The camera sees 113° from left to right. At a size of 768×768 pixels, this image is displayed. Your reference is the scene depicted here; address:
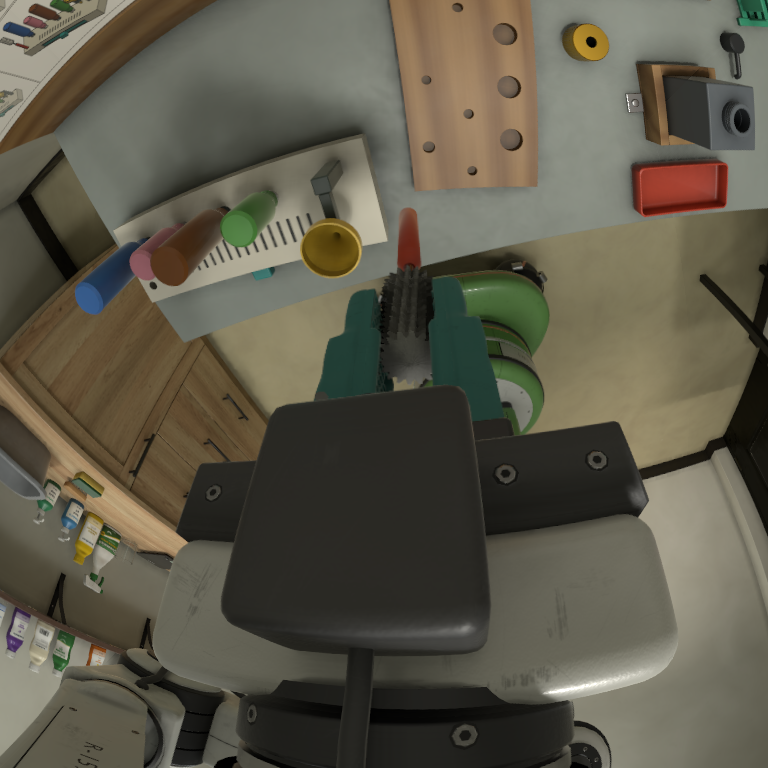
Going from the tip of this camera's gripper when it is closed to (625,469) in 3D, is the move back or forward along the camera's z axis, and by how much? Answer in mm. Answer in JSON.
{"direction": "back", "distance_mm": 95}

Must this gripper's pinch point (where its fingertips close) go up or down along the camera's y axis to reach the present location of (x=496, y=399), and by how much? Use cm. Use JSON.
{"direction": "down", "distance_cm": 3.3}

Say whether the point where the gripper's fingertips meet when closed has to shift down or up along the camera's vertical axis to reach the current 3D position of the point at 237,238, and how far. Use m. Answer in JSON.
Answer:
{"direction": "up", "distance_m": 0.100}

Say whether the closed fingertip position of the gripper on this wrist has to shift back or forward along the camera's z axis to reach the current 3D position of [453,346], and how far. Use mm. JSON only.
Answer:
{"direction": "back", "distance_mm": 44}

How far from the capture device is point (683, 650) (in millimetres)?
1296

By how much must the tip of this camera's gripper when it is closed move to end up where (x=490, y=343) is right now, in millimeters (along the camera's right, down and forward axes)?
(285, -83, 894)

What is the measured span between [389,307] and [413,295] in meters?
0.01

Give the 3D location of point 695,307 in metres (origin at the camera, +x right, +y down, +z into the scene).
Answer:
(1.384, -0.340, 1.323)

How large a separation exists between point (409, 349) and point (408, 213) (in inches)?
5.39

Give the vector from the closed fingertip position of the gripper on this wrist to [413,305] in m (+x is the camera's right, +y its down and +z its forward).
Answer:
(0.000, 0.000, -0.015)

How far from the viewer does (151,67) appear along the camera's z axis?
0.29 meters

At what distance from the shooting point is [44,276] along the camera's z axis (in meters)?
1.15

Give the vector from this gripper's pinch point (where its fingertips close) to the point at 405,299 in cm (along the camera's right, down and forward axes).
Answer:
(-0.2, -0.2, -1.3)

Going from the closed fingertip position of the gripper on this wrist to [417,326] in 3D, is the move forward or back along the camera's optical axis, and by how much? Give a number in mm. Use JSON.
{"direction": "back", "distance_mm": 20}

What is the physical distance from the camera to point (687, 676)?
3.878 ft

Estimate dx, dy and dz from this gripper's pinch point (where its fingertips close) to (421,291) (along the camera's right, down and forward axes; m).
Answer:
(0.004, -0.007, -0.006)

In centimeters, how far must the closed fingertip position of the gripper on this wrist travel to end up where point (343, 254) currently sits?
20.5

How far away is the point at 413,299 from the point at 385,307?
0.01 m

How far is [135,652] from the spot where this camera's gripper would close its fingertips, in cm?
33.8

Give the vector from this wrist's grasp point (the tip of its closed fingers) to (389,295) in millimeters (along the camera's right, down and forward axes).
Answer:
(-8, -6, -4)
